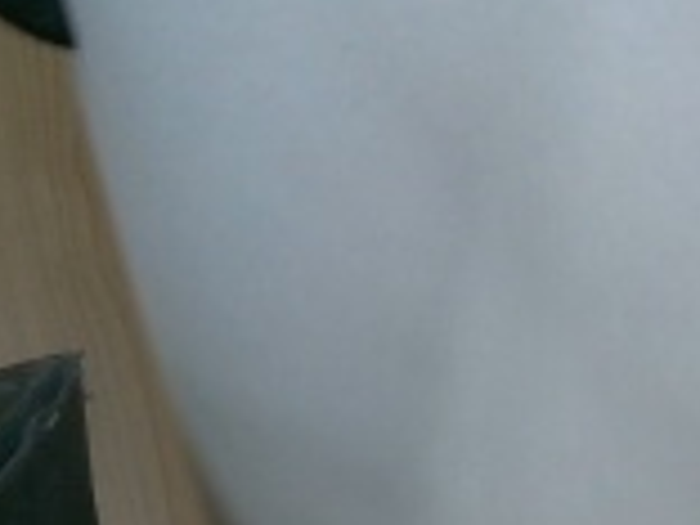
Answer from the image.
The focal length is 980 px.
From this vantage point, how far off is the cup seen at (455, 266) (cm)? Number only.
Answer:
7.8
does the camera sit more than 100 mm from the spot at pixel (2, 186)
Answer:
Yep.
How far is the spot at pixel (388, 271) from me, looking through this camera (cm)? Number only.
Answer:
7.9
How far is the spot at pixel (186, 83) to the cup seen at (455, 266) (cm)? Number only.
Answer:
2.6
